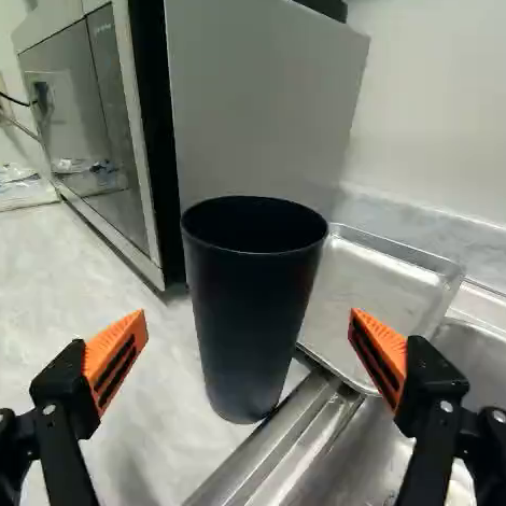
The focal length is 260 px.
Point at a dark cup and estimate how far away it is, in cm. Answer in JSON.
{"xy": [263, 244], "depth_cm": 19.9}
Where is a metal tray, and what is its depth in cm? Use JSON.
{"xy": [406, 285], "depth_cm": 38.2}
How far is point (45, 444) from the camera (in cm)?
9.0
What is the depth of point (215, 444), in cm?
19.5
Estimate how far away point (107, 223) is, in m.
0.375
